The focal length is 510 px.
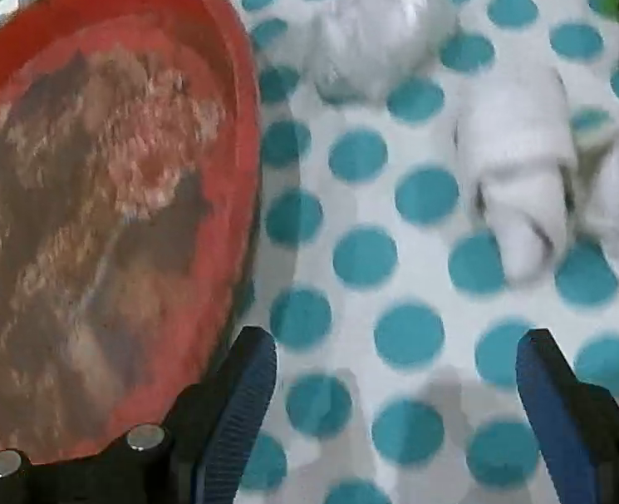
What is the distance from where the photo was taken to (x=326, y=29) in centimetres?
19.6

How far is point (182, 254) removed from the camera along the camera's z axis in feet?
0.706

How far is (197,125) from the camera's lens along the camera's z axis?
0.236 meters

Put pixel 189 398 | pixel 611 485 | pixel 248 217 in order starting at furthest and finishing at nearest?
pixel 248 217, pixel 189 398, pixel 611 485

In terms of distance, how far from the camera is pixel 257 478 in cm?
17.6

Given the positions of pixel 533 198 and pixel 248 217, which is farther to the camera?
pixel 248 217

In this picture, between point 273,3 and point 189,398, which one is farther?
point 273,3

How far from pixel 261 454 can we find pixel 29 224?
18.3 centimetres

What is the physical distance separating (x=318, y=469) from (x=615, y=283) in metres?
0.123

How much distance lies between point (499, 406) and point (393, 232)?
7.4 centimetres

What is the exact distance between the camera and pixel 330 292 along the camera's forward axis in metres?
0.190

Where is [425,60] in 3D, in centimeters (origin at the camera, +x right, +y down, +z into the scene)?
(4.8, -8.1, 20.0)

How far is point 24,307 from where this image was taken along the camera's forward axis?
241mm

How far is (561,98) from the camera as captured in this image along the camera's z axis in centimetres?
14.1

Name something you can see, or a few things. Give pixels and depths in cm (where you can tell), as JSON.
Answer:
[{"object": "clear plastic wad", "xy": [379, 33]}, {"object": "round red tray", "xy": [229, 25], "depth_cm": 20.1}]

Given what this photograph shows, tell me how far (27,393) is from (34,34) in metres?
0.237

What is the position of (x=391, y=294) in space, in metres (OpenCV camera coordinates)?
(0.029, 0.015, 0.182)

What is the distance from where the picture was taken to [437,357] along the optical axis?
0.555 feet
